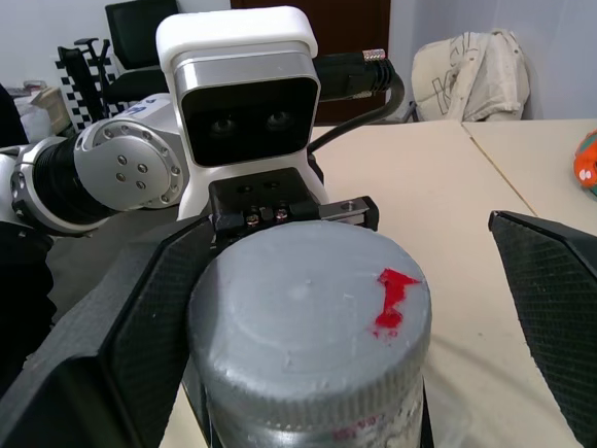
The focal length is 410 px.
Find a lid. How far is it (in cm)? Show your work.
Location: (312, 314)
Edges: (190, 336), (431, 314)
Size in the image = sqrt((431 - 190)^2 + (336 - 314)^2) = 242 px
Physical size: about 4.4 cm
Depth = focal length * physical size / size in the image = 410 * 4.4 / 242 = 7.5 cm
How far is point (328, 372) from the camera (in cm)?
6.4
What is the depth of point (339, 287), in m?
0.077
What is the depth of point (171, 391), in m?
0.069
